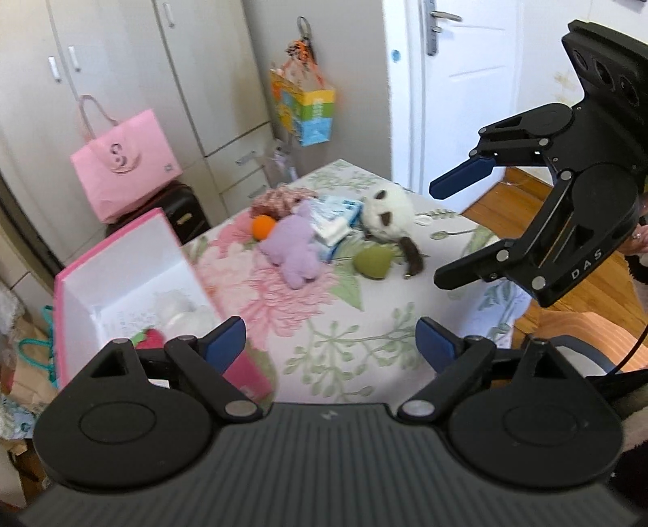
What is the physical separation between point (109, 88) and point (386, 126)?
899 millimetres

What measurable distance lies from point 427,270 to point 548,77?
139.8 cm

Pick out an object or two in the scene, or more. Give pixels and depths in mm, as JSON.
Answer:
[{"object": "lilac plush toy", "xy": [294, 251], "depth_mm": 395}, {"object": "pink cardboard box", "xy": [122, 243], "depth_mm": 370}]

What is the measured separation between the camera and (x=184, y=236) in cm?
91.2

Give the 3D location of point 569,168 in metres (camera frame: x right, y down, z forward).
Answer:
(0.133, -0.045, 0.122)

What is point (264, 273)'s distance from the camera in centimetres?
42.6

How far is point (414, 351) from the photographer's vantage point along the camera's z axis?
12.31 inches

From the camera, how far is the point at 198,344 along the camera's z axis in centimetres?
10.4

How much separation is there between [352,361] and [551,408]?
0.929 feet

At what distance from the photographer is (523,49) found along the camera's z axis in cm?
99.3

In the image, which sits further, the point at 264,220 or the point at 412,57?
the point at 412,57

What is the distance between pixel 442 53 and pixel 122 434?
1.035m

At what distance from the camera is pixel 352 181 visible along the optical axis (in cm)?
56.3

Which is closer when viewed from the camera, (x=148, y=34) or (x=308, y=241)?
(x=308, y=241)

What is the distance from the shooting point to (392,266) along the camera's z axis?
40.5 cm

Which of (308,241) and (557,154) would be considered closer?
(557,154)

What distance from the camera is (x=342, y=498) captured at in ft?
0.111

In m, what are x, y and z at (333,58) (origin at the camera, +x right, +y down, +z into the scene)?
(0.018, -0.579, 0.787)
